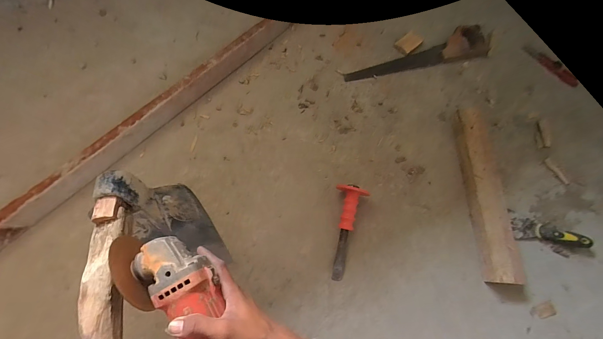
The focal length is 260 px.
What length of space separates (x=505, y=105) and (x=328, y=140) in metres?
0.52

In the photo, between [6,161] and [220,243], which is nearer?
[220,243]

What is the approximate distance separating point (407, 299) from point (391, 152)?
33.6cm

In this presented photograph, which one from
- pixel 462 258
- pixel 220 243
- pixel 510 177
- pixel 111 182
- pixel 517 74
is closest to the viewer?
pixel 111 182

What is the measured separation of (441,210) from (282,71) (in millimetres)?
548

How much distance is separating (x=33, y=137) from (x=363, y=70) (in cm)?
88.1

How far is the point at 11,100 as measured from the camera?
0.69m

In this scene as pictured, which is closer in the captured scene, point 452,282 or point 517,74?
point 452,282

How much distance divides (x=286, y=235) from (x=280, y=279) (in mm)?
91

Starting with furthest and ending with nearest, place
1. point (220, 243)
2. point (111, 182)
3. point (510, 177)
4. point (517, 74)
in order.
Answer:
point (517, 74), point (510, 177), point (220, 243), point (111, 182)

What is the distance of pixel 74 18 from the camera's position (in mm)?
794

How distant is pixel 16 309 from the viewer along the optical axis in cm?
51.8

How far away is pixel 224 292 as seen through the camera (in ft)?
1.11

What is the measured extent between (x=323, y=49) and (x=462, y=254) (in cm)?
64.1

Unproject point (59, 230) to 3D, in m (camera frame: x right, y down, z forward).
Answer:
(-0.533, 0.135, 0.573)

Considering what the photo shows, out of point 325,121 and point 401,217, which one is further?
point 325,121

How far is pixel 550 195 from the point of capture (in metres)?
0.60

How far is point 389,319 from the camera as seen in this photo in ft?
1.73

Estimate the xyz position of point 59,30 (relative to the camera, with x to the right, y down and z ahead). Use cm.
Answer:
(-72.5, -41.6, 77.7)

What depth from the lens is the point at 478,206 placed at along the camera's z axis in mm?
582

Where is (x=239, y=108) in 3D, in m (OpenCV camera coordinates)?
(-0.166, -0.163, 0.695)

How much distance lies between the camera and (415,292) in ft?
1.81

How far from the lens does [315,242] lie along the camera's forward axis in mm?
580
